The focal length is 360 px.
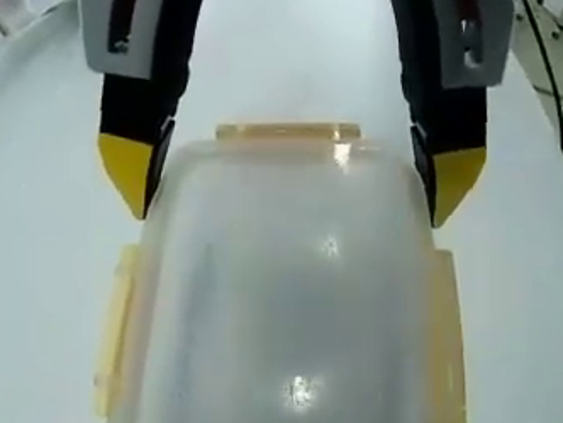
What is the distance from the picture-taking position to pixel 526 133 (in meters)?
0.26

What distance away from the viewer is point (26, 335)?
18.2 cm

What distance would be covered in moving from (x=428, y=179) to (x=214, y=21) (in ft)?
1.22

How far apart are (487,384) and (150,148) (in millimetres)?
190

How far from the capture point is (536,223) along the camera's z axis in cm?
20.5

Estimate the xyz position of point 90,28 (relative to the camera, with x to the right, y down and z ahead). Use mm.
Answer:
(-50, -53, 79)

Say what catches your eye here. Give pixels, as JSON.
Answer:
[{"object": "food container", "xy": [285, 372]}]

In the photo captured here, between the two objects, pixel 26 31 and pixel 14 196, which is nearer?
pixel 14 196

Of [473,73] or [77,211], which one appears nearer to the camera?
[473,73]

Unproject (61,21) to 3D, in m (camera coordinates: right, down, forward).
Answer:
(-0.401, -0.385, 0.518)

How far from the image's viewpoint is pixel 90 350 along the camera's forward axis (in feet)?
0.57

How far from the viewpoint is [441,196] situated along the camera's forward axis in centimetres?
11.6

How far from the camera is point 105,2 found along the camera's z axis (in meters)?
0.07

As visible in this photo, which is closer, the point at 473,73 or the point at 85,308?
the point at 473,73

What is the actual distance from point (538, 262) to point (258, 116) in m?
0.22

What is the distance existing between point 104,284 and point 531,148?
0.34 metres

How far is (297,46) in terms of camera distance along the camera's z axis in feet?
1.08

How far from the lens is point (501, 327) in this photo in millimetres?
167
